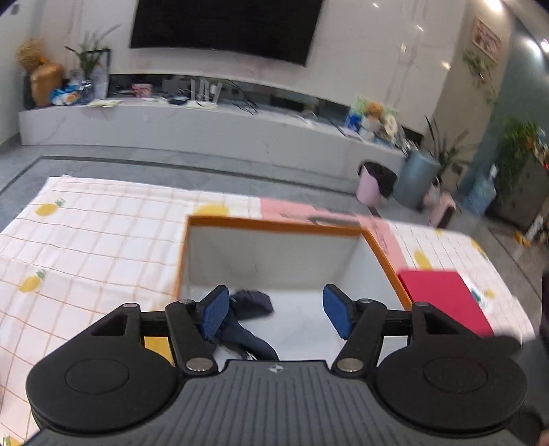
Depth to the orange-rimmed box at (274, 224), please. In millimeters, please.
roughly 272 millimeters
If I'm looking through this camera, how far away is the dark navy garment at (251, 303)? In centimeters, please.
roughly 29 centimeters
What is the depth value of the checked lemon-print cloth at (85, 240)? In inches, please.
roughly 12 inches
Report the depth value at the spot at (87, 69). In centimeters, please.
roughly 114 centimeters
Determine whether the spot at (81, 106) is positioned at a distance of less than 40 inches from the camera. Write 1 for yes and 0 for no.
0
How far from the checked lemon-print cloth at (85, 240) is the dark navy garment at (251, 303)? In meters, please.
roughly 0.27 meters
